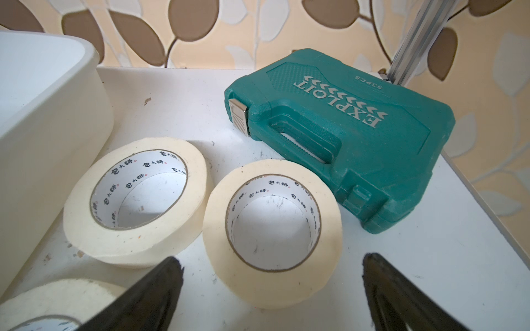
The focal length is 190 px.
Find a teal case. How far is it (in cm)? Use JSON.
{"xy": [374, 129], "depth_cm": 20.4}
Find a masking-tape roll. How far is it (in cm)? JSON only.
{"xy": [135, 206], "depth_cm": 19.5}
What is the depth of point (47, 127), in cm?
14.9
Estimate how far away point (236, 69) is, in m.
0.40
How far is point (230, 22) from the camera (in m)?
0.34
